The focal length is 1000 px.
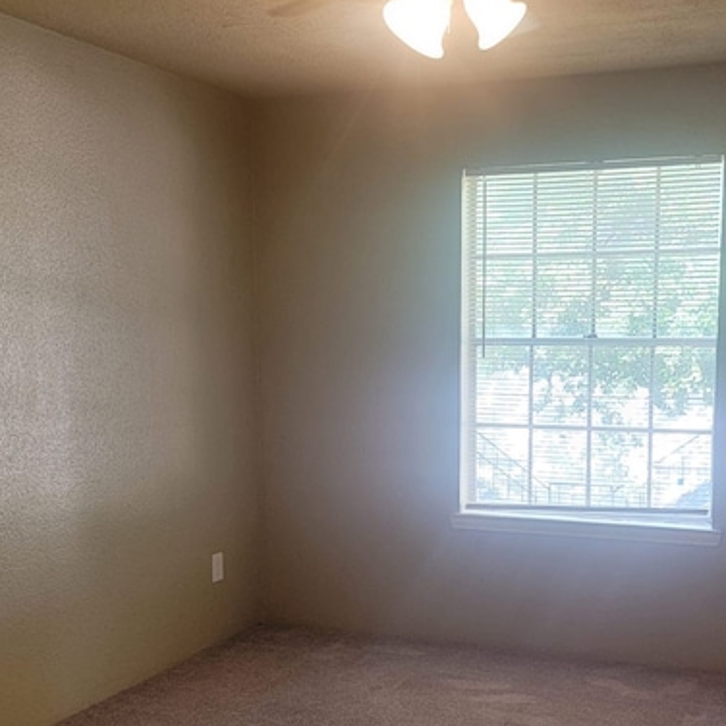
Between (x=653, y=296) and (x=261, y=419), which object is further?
(x=261, y=419)

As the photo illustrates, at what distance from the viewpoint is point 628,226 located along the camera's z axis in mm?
3996

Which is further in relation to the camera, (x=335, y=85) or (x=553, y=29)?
(x=335, y=85)

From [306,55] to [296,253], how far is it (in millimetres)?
1005

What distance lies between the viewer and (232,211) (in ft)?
14.8

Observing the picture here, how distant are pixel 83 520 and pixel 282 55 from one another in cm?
185

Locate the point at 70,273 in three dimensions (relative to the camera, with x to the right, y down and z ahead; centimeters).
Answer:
(-101, -31, 363)

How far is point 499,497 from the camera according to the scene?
430cm

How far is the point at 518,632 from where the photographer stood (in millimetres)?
4176

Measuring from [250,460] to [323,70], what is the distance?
1.74m

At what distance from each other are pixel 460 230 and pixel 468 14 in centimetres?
174

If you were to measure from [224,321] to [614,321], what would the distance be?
1684 mm

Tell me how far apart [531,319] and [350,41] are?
1326 millimetres

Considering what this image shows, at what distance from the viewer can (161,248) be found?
13.3ft

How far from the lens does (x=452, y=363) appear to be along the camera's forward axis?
4.29 meters

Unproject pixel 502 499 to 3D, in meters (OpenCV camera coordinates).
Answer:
(0.61, 0.60, 4.30)

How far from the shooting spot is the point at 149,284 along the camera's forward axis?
3.99 meters

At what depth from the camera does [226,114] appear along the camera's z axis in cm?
449

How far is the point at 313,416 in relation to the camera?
4.59 meters

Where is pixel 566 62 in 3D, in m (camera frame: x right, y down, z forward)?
(0.78, -1.14, 3.84)
